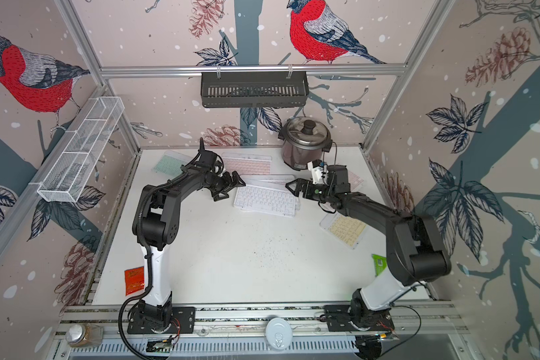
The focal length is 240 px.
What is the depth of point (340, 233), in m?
0.929
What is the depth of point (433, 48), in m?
0.856
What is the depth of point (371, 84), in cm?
101.0
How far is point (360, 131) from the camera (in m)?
1.215
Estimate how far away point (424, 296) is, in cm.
80.0
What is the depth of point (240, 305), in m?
0.774
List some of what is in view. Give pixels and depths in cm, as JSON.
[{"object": "yellow keyboard", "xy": [281, 202], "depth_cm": 100.1}, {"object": "aluminium front rail", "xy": [449, 321], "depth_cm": 74.8}, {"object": "white round cap", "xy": [279, 331], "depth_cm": 68.0}, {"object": "black hanging basket", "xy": [219, 89], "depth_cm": 95.6}]
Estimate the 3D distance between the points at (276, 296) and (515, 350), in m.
0.600
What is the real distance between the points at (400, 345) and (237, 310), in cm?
48.2
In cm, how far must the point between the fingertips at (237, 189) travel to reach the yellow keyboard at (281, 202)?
19.0
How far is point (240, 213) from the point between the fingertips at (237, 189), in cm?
9.9
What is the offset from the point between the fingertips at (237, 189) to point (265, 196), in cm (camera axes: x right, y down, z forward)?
11.5, 3.1, 1.6
